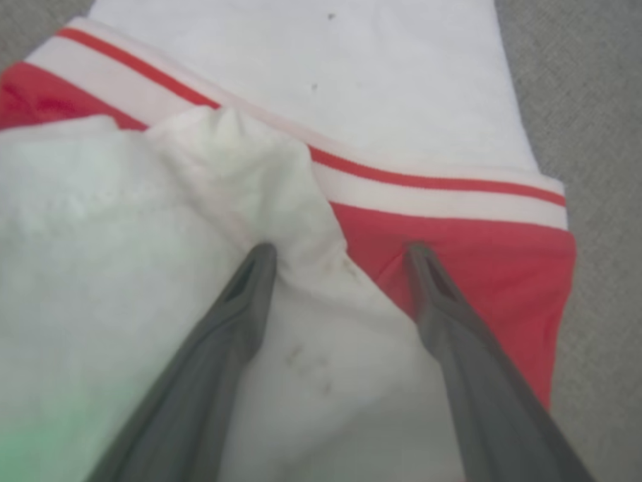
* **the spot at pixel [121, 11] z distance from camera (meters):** 0.10
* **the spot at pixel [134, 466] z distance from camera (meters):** 0.06
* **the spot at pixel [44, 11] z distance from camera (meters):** 0.10
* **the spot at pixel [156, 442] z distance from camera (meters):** 0.06
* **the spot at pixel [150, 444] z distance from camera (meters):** 0.06
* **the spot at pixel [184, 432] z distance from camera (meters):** 0.06
